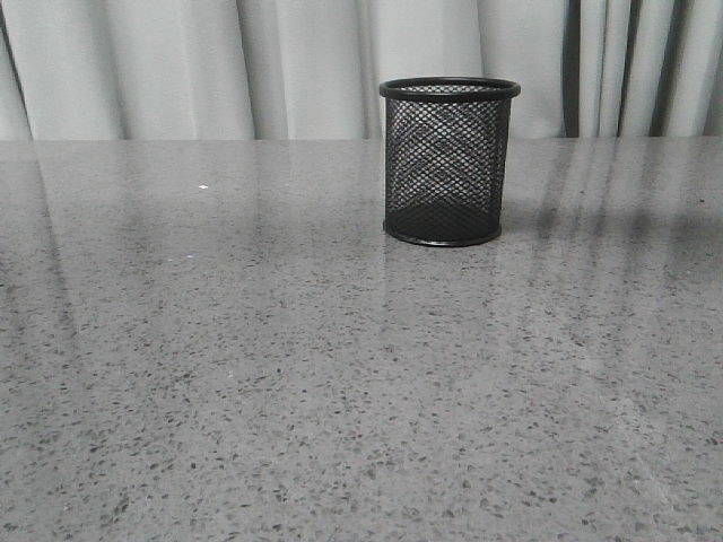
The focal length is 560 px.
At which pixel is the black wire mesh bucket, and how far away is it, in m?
(446, 141), 0.332 m
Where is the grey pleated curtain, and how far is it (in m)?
(71, 70), 0.641 m
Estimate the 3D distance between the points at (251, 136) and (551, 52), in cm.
37.7
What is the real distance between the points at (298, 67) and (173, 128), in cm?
18.7
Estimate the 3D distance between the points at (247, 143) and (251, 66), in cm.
9.9
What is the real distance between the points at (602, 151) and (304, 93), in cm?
37.7
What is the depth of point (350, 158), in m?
0.692
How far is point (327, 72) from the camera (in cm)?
64.6
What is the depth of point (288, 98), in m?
0.665
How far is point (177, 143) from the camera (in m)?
0.713
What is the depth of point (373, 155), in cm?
74.7
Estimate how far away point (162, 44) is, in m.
0.678
